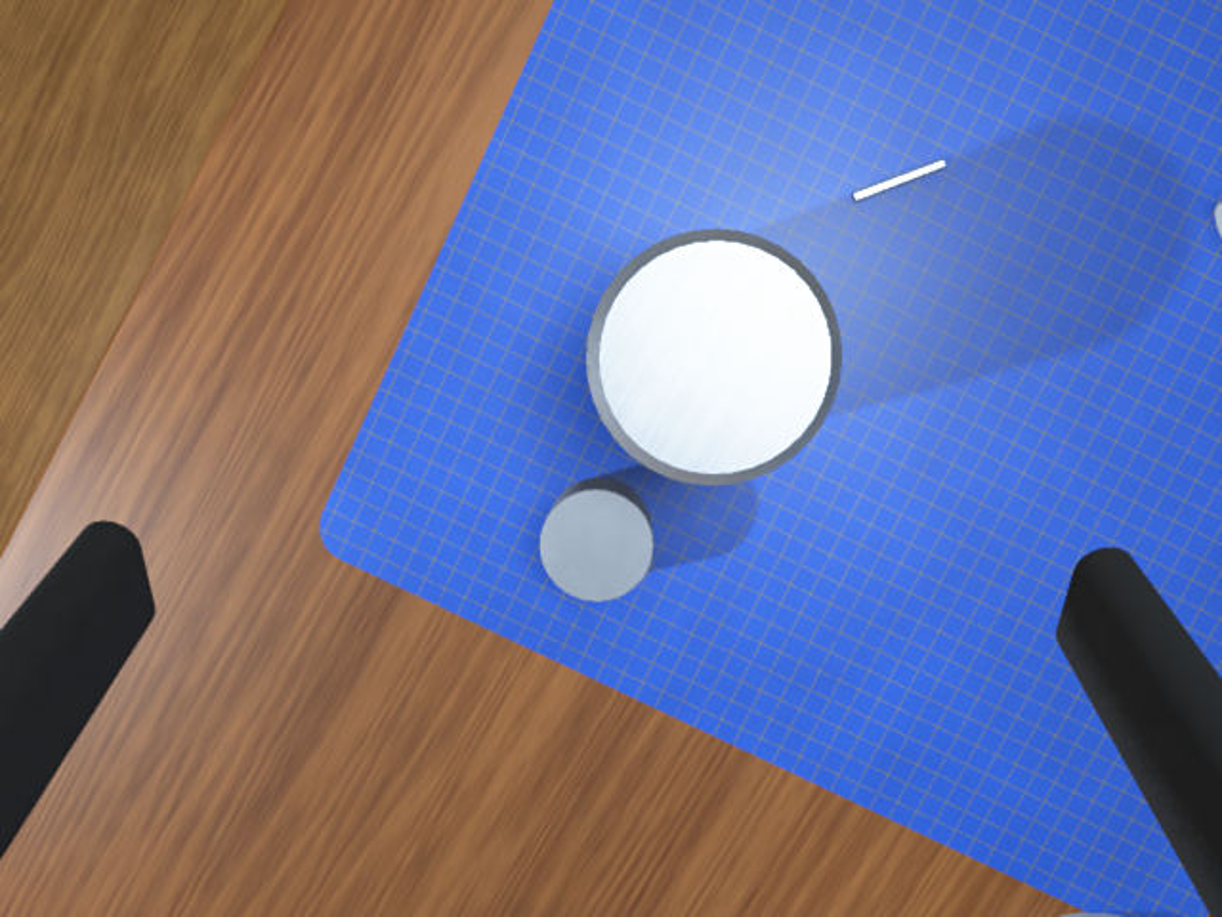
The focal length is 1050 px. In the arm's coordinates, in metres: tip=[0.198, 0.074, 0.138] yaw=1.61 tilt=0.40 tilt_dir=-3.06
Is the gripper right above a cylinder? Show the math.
Cylinder: at (598, 539)
Going straight down, the gripper lands at: (623, 437)
Offset right in the picture ≈ -0.009 m
Offset up in the picture ≈ -0.044 m
Picture right, in the arm's axes = (cos(yaw), sin(yaw)) = (cos(1.61), sin(1.61)) = (-0.039, 0.999)
Picture up, in the arm's axes = (-sin(yaw), cos(yaw)) = (-0.999, -0.039)
Move = offset right * picture right + offset up * picture up = -0.009 * (-0.039, 0.999) + (-0.044) * (-0.999, -0.039) = (0.044, -0.007) m
Target = tip + move = (0.198, 0.074) + (0.044, -0.007) = (0.242, 0.067) m
Length of the move = sqrt(0.044^2 + (-0.007)^2) = 0.045 m
Lined up (within 0.02 m)? 0.045 >= 0.02, so no
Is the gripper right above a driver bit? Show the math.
Driver bit: at (898, 180)
Going straight down, the gripper lands at: (623, 437)
Offset right in the picture ≈ 0.101 m
Offset up in the picture ≈ 0.091 m
Picture right, in the arm's axes = (cos(yaw), sin(yaw)) = (cos(1.61), sin(1.61)) = (-0.039, 0.999)
Picture up, in the arm's axes = (-sin(yaw), cos(yaw)) = (-0.999, -0.039)
Move = offset right * picture right + offset up * picture up = 0.101 * (-0.039, 0.999) + 0.091 * (-0.999, -0.039) = (-0.095, 0.097) m
Target = tip + move = (0.198, 0.074) + (-0.095, 0.097) = (0.103, 0.171) m
Length of the move = sqrt((-0.095)^2 + 0.097^2) = 0.136 m
Lined up (within 0.02 m)? 0.136 >= 0.02, so no
